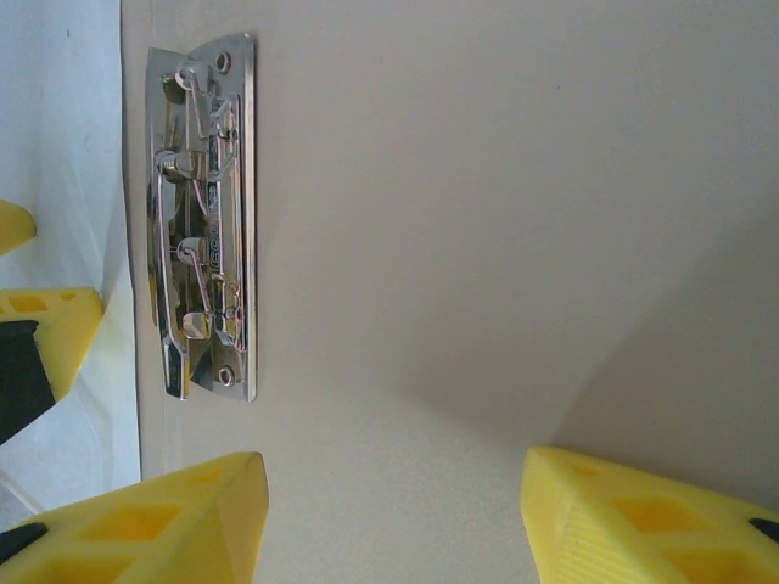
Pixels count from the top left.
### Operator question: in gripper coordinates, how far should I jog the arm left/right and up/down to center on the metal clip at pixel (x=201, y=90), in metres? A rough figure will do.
left by 0.06, then up by 0.07

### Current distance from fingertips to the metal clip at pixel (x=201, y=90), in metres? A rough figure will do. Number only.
0.12

